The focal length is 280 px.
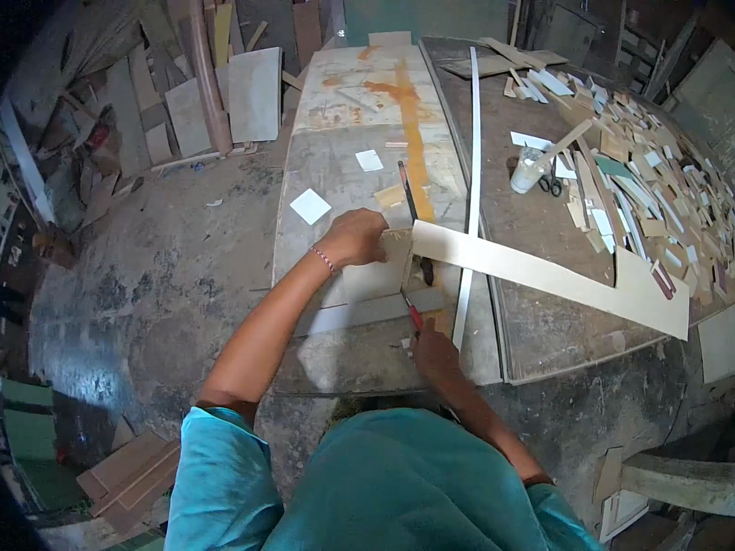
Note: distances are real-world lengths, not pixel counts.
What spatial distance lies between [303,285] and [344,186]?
1.290ft

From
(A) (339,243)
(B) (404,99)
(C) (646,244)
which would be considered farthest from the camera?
(B) (404,99)

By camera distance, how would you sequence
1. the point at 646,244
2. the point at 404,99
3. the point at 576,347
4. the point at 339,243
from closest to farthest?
the point at 339,243 → the point at 576,347 → the point at 646,244 → the point at 404,99

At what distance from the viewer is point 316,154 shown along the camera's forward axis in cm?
66.4

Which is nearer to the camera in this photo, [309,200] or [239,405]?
[239,405]

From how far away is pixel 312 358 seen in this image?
50.4 centimetres

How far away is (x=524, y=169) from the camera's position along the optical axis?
0.469m

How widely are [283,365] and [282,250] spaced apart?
0.781ft

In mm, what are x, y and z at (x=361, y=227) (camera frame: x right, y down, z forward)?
(-7, -57, 330)

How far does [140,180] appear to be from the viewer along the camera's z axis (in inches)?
68.69

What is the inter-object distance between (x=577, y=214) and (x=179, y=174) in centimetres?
232.3

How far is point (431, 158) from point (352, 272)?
392 mm

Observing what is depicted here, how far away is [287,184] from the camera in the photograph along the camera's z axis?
63.4cm

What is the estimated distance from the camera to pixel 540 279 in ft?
1.526

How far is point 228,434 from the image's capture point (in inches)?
7.59

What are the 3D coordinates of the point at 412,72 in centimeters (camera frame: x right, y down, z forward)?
(13.5, -68.6, 76.4)

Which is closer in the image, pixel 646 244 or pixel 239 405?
pixel 239 405

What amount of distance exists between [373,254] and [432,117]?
0.559 metres

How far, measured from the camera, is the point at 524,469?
240 mm

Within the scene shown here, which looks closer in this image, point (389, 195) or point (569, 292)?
point (569, 292)

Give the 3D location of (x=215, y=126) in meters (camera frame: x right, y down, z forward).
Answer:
(-1.078, -1.040, 1.564)

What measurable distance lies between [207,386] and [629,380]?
77.27 inches

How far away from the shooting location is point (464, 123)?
592 mm
